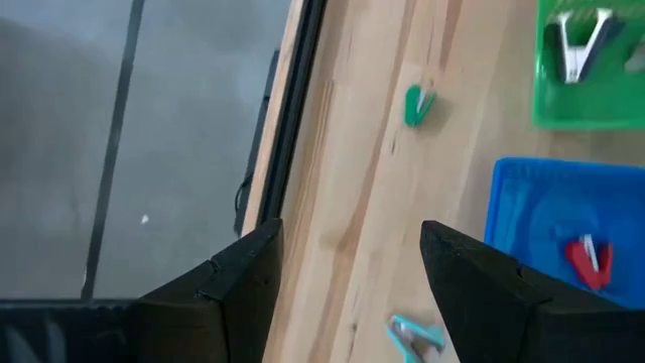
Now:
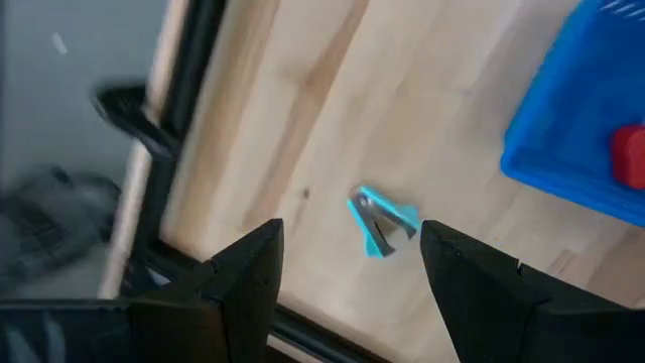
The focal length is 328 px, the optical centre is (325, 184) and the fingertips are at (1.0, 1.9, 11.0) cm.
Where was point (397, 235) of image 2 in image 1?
[431, 353]
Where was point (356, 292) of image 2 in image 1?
out of view
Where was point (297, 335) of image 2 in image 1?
out of view
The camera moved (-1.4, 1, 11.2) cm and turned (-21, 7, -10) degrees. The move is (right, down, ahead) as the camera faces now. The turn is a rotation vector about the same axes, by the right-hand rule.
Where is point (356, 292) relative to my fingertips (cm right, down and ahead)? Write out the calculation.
Match in image 1: out of view, so can't triangulate
Estimated depth ≈ 29.2 cm
Right of the camera = (x - centre x) × depth / focal length = (356 - 325) × 29.2 / 328 = 2.8 cm
Down from the camera = (y - centre y) × depth / focal length = (292 - 184) × 29.2 / 328 = 9.6 cm
From the fingertips = (right, down, depth) - fingertips = (2.8, 9.6, 29.2) - (1.0, 1.9, 11.0) = (1.8, 7.7, 18.2) cm
Is that point where the fingertips would close? no
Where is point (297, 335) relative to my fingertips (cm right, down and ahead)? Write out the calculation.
Match in image 1: out of view, so can't triangulate
Estimated depth ≈ 31.0 cm
Right of the camera = (x - centre x) × depth / focal length = (297 - 325) × 31.0 / 328 = -2.6 cm
Down from the camera = (y - centre y) × depth / focal length = (335 - 184) × 31.0 / 328 = 14.3 cm
From the fingertips = (right, down, depth) - fingertips = (-2.6, 14.3, 31.0) - (1.0, 1.9, 11.0) = (-3.6, 12.4, 20.0) cm
Is that point where the fingertips would close? no
